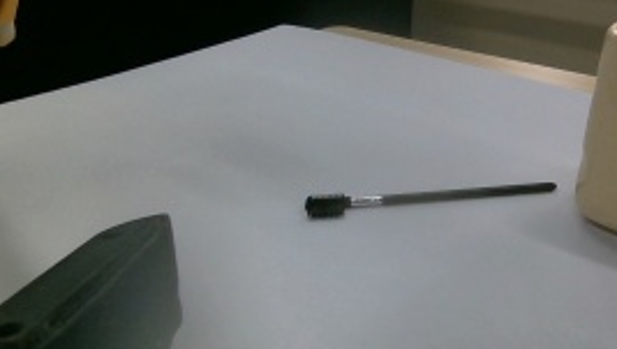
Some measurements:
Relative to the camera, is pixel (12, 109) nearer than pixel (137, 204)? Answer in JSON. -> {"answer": false}
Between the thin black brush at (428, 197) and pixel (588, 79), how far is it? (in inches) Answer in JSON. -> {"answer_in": 12.8}
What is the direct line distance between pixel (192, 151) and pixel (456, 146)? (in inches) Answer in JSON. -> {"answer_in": 8.2}
